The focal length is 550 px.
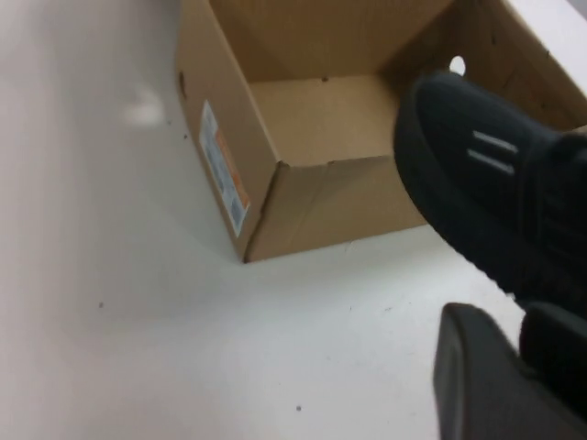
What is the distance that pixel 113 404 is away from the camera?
370mm

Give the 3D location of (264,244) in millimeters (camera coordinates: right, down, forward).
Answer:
(-20, 9, 435)

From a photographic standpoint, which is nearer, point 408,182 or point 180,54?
point 408,182

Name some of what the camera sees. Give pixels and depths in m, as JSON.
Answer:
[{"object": "open shoe box", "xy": [321, 203], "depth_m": 0.411}]

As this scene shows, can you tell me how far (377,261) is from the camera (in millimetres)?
491

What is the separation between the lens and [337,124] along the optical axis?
0.572 meters

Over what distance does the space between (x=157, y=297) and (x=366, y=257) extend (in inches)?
7.23

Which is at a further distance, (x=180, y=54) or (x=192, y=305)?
(x=180, y=54)

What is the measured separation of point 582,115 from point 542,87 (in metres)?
0.050

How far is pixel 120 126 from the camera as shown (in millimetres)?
502

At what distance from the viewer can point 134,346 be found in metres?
0.395

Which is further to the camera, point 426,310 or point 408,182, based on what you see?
point 426,310

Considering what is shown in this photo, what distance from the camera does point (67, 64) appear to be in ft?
1.726

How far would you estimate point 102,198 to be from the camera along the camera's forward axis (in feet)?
1.494

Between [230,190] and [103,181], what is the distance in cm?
11.1

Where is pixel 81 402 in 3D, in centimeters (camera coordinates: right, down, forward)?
(-13.6, 11.1, 36.6)

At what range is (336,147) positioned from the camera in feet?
1.814

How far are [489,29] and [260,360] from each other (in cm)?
40.9
